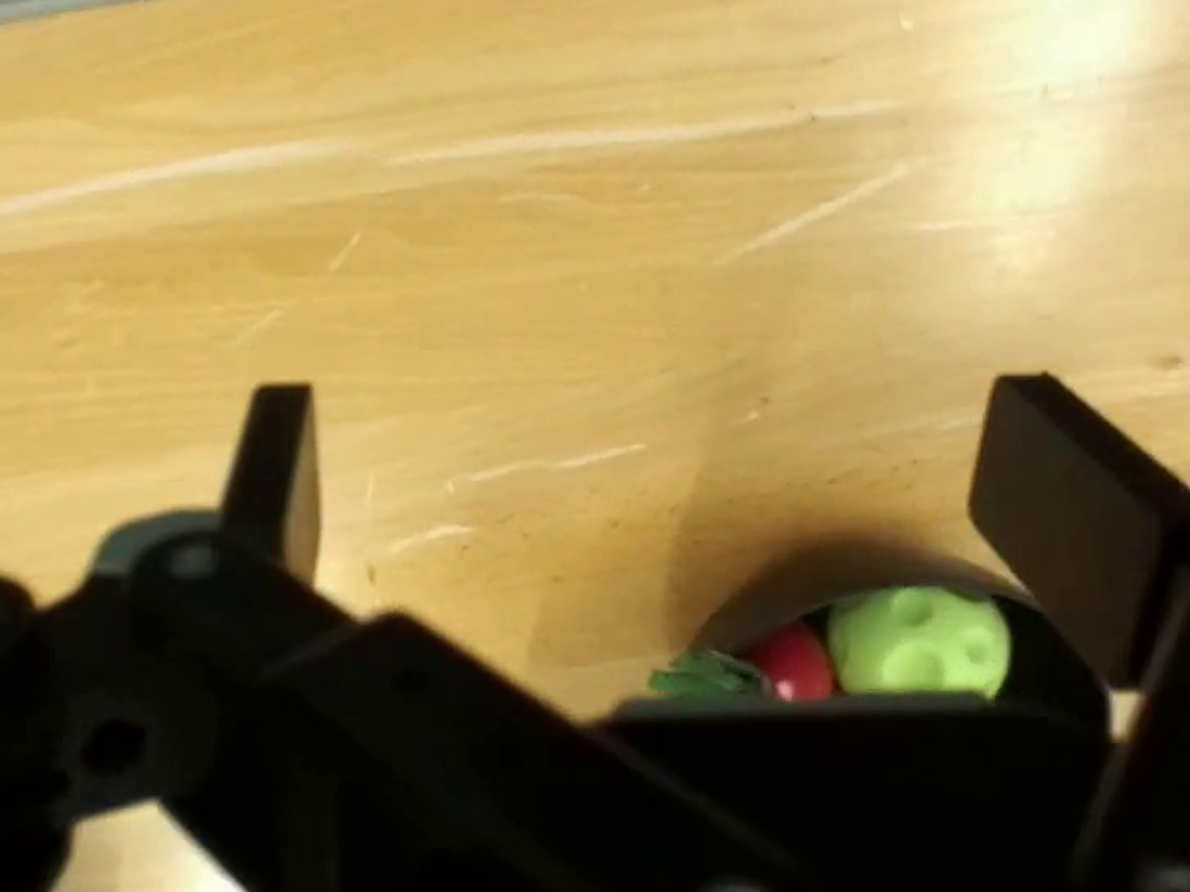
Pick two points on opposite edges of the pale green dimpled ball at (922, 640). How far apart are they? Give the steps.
Actual span ~ 6.4 cm
Edges: (827, 638), (1010, 642)
Span in the image = sqrt((1010 - 827)**2 + (642 - 638)**2) = 183 px
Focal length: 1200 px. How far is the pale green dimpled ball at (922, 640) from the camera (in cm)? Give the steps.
Distance = focal length * actual span / span in the image = 1200 * 6.4 / 183 = 42.0 cm
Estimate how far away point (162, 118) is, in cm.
40.0
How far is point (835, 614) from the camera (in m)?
0.462
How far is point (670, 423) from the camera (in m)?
0.460
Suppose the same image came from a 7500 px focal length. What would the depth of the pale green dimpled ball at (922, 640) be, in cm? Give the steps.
Distance = focal length * actual span / span in the image = 7500 * 6.4 / 183 = 262.3 cm
